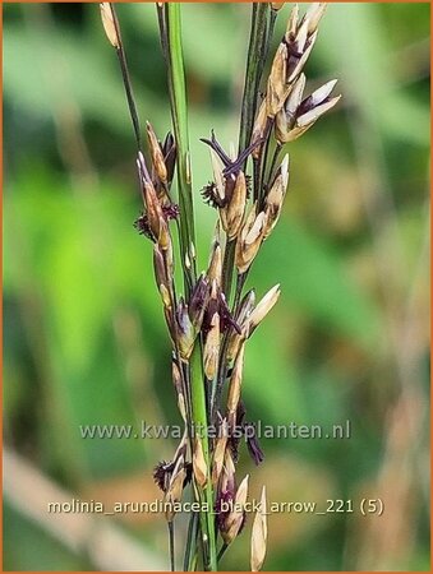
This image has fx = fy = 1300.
The estimated depth of the slender grass stalk seen at (x=190, y=255) from the camera is 92 millimeters.
Straight-line distance, the tan spikelet seen at (x=259, y=536) to the slender grass stalk seen at (x=190, y=255): 24 millimeters.
From where the picture was taken, the tan spikelet seen at (x=259, y=536) is about 100 millimeters away.
